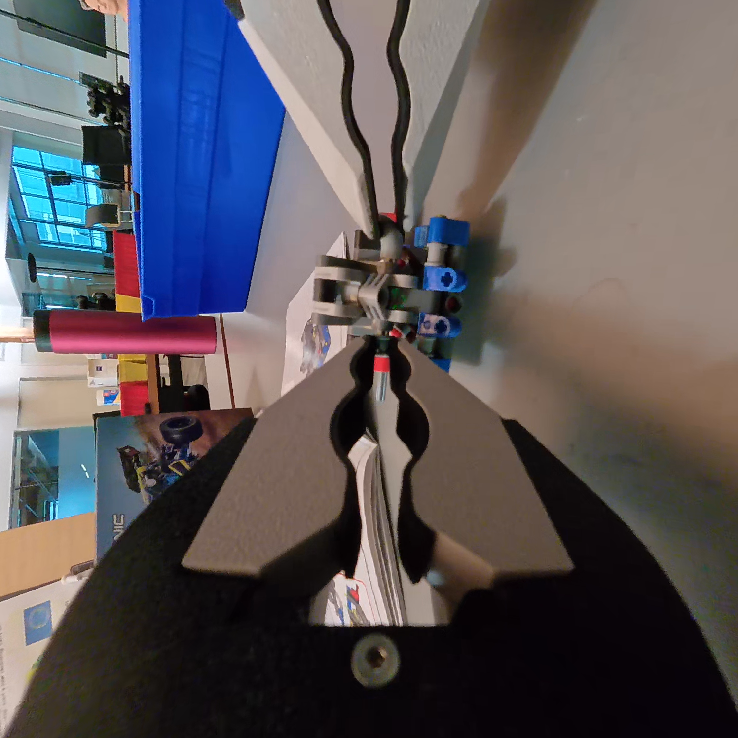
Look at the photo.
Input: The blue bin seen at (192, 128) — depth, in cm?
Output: 31 cm
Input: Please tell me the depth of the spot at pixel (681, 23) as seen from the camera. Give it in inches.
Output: 4 in
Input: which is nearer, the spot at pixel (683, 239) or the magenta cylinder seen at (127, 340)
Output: the spot at pixel (683, 239)
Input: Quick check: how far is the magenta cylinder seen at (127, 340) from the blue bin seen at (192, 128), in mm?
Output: 359 mm
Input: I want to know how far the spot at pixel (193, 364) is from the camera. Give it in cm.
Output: 280 cm
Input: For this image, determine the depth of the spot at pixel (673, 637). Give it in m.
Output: 0.05 m
